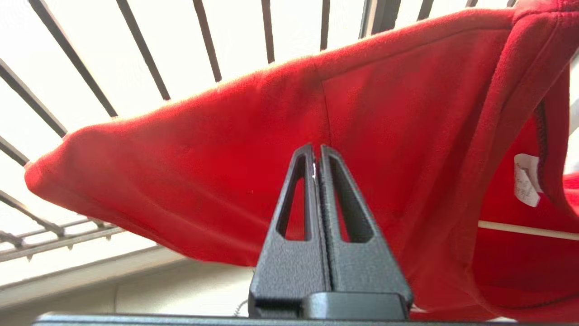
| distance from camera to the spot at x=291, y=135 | 6 inches |
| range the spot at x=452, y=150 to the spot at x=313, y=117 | 3 inches |
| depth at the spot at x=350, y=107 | 6 inches |
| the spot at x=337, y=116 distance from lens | 6 inches |
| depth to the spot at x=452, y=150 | 6 inches |
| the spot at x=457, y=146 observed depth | 6 inches |
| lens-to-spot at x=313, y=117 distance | 6 inches |
